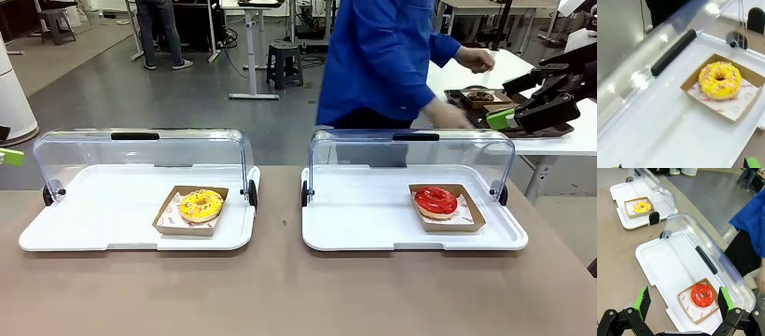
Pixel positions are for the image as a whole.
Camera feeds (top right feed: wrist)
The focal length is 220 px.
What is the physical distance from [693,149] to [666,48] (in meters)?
0.201

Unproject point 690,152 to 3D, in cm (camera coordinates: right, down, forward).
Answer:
(1.8, 12.9, 39.8)

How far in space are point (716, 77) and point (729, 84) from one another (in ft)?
0.129

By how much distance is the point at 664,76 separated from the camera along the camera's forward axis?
53.0 centimetres

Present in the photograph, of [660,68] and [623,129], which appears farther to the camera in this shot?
[623,129]

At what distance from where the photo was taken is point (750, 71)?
464 mm

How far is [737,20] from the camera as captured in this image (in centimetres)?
44.8

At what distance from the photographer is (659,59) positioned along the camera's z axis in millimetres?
288

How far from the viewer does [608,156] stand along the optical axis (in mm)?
417

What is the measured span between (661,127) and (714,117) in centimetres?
11.3

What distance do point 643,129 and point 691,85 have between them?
143mm

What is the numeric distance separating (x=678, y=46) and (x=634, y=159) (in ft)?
0.798

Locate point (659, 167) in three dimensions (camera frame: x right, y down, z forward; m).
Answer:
(-0.040, 0.157, 0.387)

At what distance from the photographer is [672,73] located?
53.3 cm

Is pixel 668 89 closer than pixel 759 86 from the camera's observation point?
No

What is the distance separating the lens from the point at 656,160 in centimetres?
39.8

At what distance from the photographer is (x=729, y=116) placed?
43.1 cm

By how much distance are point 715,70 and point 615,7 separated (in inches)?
100.30

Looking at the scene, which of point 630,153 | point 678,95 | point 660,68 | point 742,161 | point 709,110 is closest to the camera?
point 660,68

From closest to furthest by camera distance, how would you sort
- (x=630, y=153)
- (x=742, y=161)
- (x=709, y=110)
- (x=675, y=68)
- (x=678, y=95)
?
(x=742, y=161), (x=630, y=153), (x=709, y=110), (x=678, y=95), (x=675, y=68)

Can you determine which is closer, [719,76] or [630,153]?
[630,153]

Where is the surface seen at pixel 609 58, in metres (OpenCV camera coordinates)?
(-0.685, -0.258, 2.002)

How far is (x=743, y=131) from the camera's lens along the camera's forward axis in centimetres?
40.5
